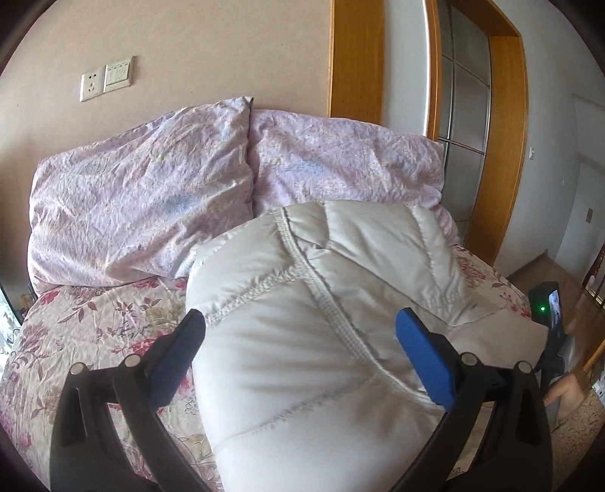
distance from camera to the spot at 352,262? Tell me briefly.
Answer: About 7.3 inches.
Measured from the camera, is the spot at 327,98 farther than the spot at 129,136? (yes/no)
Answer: Yes
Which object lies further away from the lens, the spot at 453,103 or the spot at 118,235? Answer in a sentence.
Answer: That's the spot at 453,103.
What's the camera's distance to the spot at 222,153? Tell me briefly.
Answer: Looks like 15.4 inches.
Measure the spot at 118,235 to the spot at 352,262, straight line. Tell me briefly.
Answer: About 17.0 inches.
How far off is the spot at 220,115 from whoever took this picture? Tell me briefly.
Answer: Close to 16.0 inches.
